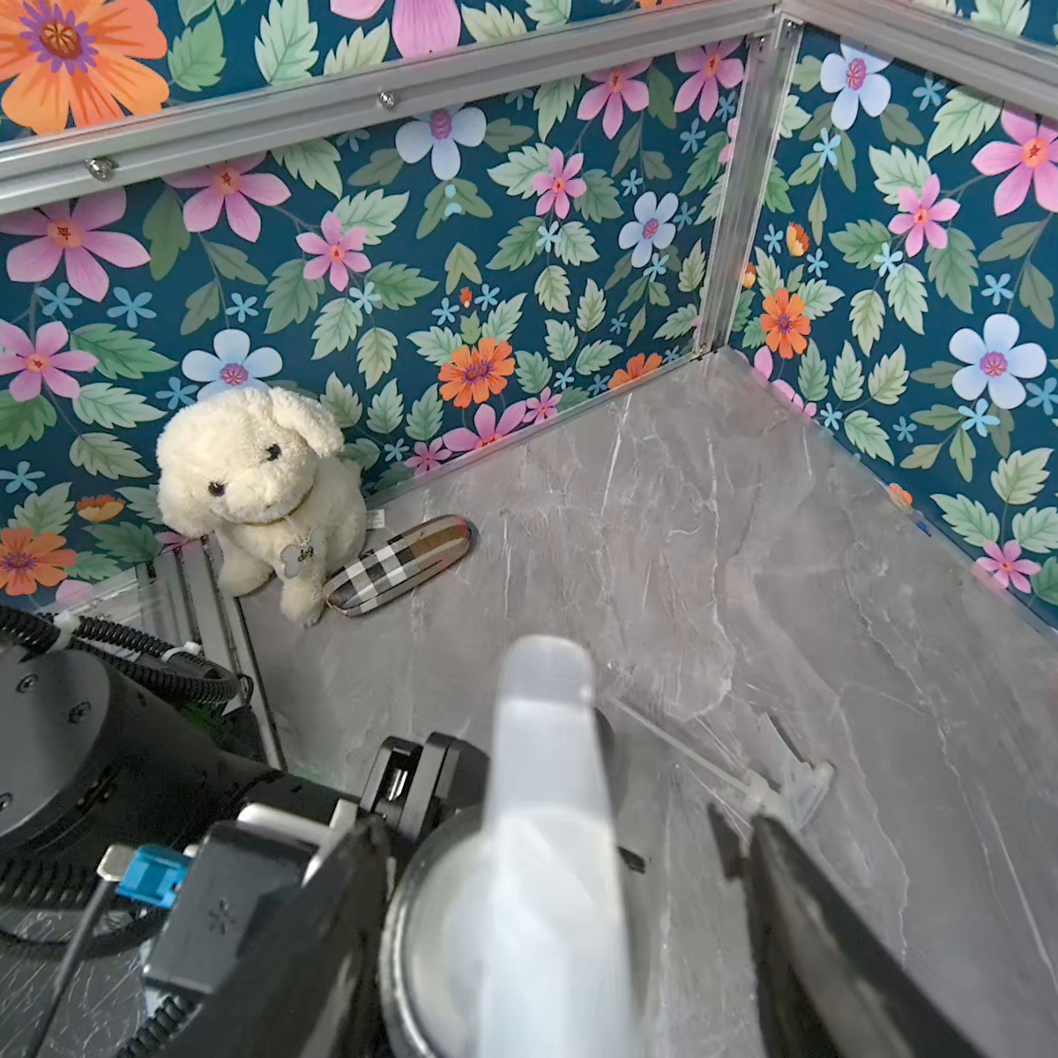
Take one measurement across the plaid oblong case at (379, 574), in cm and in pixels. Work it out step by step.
Actual span: about 16.7 cm
Endpoints: (327, 601), (472, 529)
Span in the image = sqrt((472 - 327)^2 + (601 - 529)^2) = 162 px
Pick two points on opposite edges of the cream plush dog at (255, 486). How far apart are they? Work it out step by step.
Actual span: about 21.6 cm
Endpoints: (163, 432), (359, 548)
Span in the image = sqrt((359 - 163)^2 + (548 - 432)^2) = 228 px
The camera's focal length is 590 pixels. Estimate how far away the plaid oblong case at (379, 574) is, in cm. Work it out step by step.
Depth = focal length * actual span / span in the image = 590 * 16.7 / 162 = 60.8 cm
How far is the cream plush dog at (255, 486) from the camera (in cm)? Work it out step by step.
Depth = focal length * actual span / span in the image = 590 * 21.6 / 228 = 55.9 cm
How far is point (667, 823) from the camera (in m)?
0.514
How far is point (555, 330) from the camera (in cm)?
75.7
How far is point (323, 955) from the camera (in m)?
0.078
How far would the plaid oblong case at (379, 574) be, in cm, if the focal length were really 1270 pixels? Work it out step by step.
Depth = focal length * actual span / span in the image = 1270 * 16.7 / 162 = 130.9 cm
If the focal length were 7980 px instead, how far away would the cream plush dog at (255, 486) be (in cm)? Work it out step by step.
Depth = focal length * actual span / span in the image = 7980 * 21.6 / 228 = 756.0 cm
